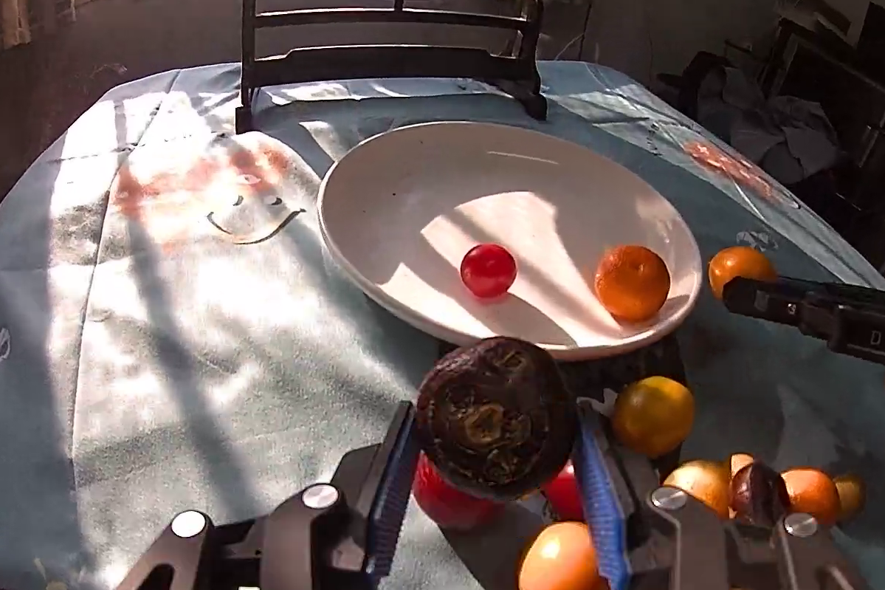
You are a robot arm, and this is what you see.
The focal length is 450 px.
Moving from the small red fruit at (487, 269) to the mandarin at (631, 283), does the horizontal pixel coordinate increase? Answer: yes
From the camera's viewpoint, would 'go left of the dark wrinkled fruit at (495, 419)' be a good hint for finding the mandarin at (631, 283)? Answer: no
At a constant speed, which of the dark wrinkled fruit at (495, 419) or the small red fruit at (487, 269) would the camera reach sooner if heading straight for it? Answer: the dark wrinkled fruit
If they were matching objects, which would take up fewer pixels in this wrist-camera shot, the mandarin at (631, 283) or the dark wrinkled fruit at (495, 419)? Answer: the mandarin
